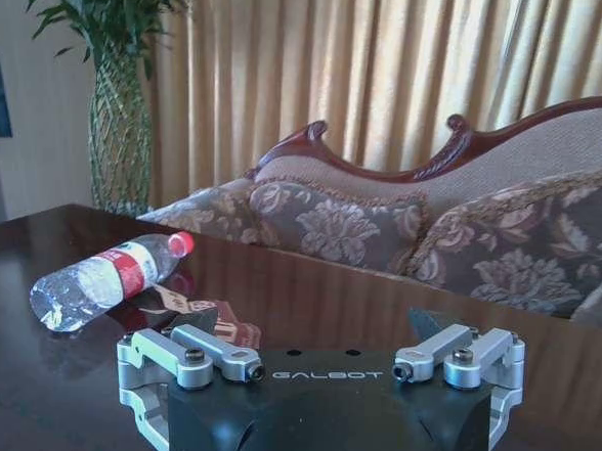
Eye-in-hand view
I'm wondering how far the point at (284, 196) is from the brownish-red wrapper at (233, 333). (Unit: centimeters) Around 124.8 cm.
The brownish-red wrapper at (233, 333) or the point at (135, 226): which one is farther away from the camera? The point at (135, 226).
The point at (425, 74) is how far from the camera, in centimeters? Around 202.8 cm.
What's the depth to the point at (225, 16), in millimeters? Around 2318 mm.
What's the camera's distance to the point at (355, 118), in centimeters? Around 222.6 cm.
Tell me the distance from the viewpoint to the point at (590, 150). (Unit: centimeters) Around 136.7 cm.
